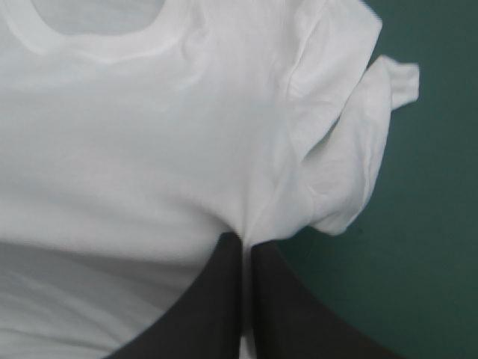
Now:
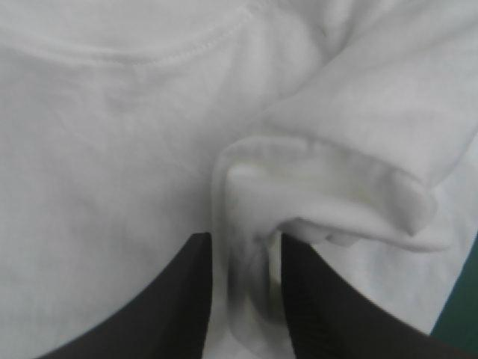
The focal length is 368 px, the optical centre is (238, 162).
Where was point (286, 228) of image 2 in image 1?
moved
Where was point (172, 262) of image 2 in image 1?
on the gripper
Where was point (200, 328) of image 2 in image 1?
on the gripper
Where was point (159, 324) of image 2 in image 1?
on the gripper
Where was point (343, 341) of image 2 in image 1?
on the gripper
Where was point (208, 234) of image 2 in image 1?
on the gripper
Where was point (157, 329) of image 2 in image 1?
on the gripper
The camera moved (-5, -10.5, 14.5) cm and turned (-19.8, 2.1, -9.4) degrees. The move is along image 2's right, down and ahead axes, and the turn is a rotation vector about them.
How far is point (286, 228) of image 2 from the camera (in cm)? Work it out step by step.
Match in image 1: it moved, so can't triangulate
Depth ~ 12.1 cm
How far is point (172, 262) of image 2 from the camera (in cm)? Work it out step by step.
Match in image 1: it moves with the camera, so can't triangulate
Depth ~ 9.8 cm
